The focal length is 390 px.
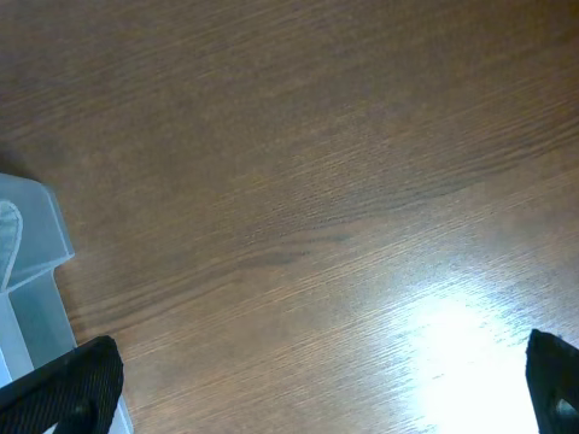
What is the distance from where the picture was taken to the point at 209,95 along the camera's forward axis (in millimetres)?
324

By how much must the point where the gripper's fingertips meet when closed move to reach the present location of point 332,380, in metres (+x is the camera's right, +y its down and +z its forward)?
(0.034, 0.109, 0.247)

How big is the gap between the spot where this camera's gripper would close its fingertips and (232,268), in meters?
0.243

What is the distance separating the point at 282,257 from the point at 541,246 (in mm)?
235

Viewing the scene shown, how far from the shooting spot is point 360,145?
332 mm

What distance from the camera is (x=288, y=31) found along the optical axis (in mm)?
324

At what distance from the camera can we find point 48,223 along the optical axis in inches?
12.63

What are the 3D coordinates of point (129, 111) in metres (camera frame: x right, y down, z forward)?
(-0.129, -0.085, 0.322)

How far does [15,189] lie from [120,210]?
0.079 meters

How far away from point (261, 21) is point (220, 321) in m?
0.253

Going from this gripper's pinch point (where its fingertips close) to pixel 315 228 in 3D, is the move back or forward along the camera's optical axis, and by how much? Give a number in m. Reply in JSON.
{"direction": "forward", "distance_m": 0.239}

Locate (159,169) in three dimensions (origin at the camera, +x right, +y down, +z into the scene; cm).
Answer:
(-10.6, -3.9, 32.5)

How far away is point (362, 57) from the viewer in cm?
32.8

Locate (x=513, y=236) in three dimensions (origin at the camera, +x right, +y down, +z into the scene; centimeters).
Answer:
(20.2, 1.8, 34.2)

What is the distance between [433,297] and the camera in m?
0.342

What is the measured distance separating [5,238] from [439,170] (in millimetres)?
347

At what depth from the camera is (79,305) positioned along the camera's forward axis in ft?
1.075

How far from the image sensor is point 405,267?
33.9 cm

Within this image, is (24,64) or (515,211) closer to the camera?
(24,64)

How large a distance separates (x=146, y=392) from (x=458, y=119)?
1.166 feet

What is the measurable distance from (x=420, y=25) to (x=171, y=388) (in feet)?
1.231

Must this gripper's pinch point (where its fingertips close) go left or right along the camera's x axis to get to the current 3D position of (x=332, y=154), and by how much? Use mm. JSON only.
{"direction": "right", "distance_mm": 32}

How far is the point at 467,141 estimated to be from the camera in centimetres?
33.6
